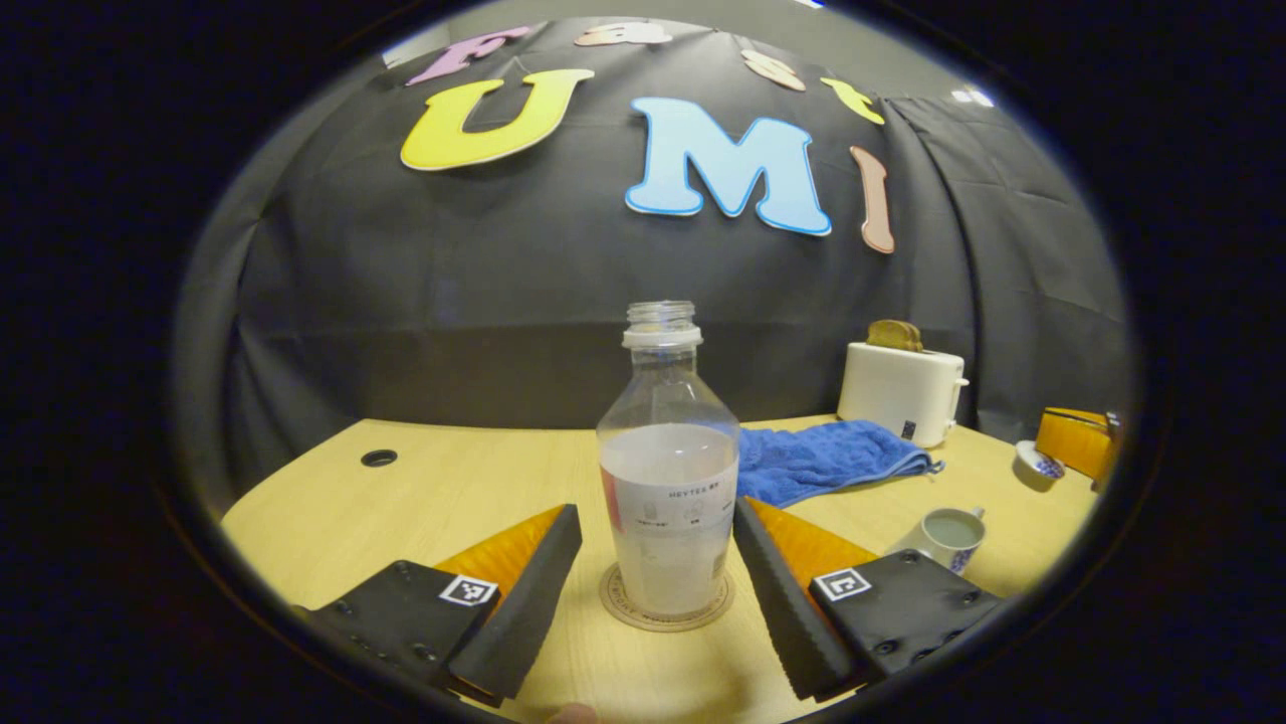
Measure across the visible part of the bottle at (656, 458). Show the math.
Actual size: about 5.5 cm
Opposite edges: (600, 457), (738, 460)
Size in pixels = sqrt((738 - 600)^2 + (460 - 457)^2) = 138 px
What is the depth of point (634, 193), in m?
0.425
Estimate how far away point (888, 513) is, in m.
0.240
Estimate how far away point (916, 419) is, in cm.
37.4
